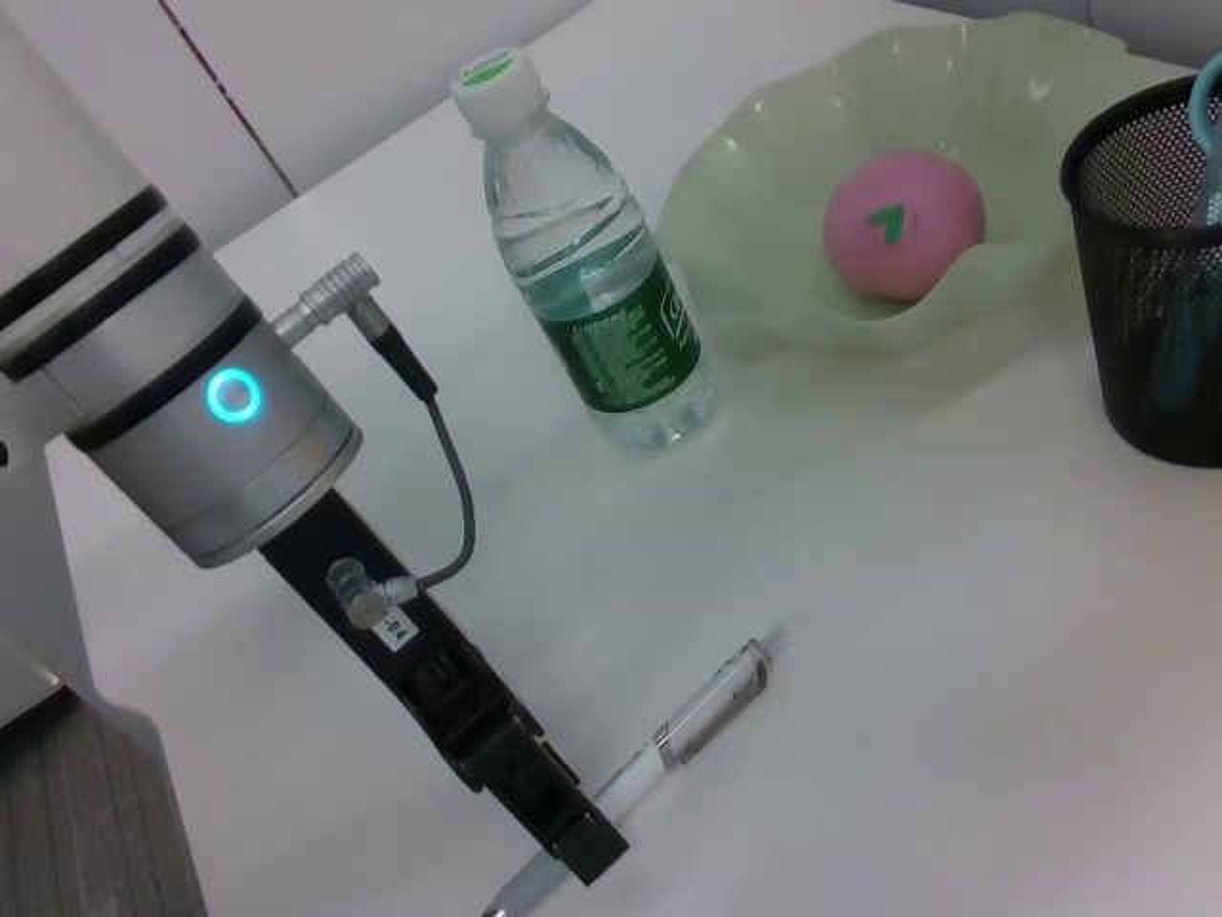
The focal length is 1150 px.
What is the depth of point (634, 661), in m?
0.439
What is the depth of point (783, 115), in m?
0.582
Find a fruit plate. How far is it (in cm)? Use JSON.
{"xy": [995, 94], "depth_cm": 55.6}
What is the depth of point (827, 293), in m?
0.544
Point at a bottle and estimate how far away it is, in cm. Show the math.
Position in the image: (575, 239)
Edges: (483, 58), (675, 443)
Apparent span = √((675 − 483)² + (443 − 58)²) = 430 px
Physical span ≈ 18.1 cm
Depth = focal length × physical span ÷ apparent span = 1150 × 18.1 ÷ 430 = 48.4 cm
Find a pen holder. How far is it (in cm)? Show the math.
Position in the image: (1138, 176)
Edges: (1141, 92), (1141, 449)
Apparent span = 449 − 92 = 357 px
Physical span ≈ 12.1 cm
Depth = focal length × physical span ÷ apparent span = 1150 × 12.1 ÷ 357 = 39.0 cm
